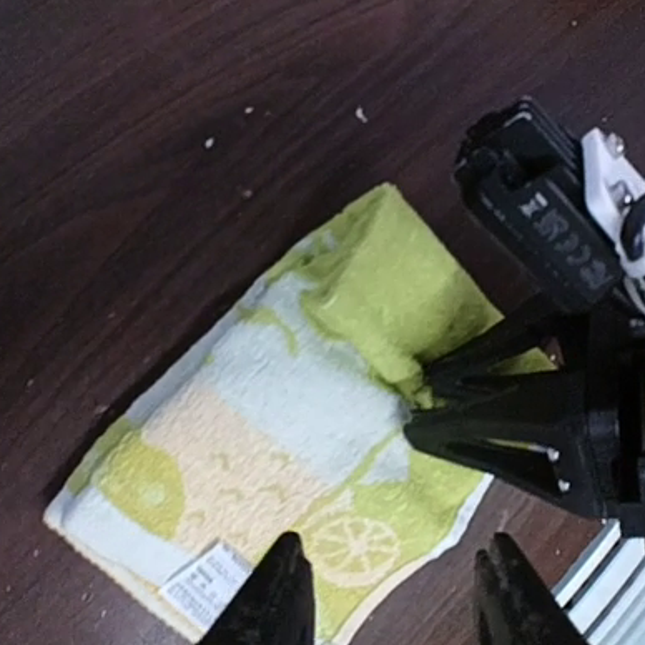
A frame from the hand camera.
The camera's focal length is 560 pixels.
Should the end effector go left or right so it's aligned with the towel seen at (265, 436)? For the towel seen at (265, 436), it's left.
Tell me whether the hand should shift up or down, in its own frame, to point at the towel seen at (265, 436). It's down in the gripper's frame.
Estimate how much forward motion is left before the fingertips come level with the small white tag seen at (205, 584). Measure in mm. It's 52 millimeters.
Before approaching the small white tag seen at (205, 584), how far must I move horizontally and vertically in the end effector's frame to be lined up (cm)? It's 7.1 centimeters left and 9.6 centimeters down.
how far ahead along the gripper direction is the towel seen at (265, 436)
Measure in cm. 8.8 centimeters more.
